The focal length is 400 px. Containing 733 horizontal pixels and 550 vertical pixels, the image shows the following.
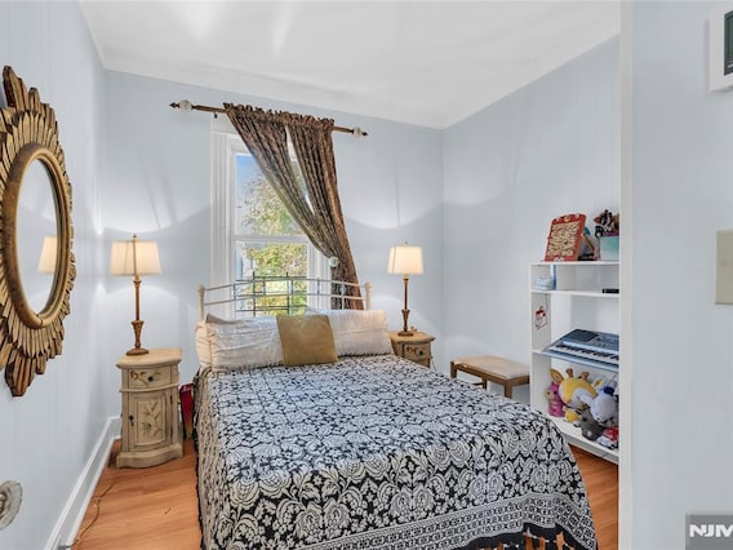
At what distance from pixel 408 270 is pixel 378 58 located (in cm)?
165

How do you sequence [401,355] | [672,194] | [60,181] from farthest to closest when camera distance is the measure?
[401,355] > [60,181] > [672,194]

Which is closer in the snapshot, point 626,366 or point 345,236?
point 626,366

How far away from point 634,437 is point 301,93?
3424mm

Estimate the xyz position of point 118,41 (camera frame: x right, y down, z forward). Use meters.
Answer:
(-1.70, -1.60, 2.70)

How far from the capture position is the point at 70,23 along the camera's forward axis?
1.97m

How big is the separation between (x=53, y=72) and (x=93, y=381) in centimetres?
180

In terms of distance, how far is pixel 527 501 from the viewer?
163 cm

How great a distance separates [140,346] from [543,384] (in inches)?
112

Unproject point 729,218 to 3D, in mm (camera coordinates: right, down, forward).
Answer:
(569, -88, 647)

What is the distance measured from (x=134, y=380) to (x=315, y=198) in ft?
6.35

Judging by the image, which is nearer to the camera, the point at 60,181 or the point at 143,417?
the point at 60,181

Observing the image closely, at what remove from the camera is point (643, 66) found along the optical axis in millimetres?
762

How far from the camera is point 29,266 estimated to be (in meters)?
1.35

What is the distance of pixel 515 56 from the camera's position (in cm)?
297

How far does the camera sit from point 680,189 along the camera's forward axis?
0.71 meters

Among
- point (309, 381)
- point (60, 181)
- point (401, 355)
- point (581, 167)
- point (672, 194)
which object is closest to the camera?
point (672, 194)

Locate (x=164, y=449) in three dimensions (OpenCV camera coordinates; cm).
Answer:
(-132, 115, 259)

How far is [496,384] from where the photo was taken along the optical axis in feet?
10.9

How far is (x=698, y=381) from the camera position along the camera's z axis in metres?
0.69

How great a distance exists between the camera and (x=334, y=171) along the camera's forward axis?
141 inches

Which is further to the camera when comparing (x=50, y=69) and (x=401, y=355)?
(x=401, y=355)

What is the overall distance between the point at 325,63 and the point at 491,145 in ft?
5.22
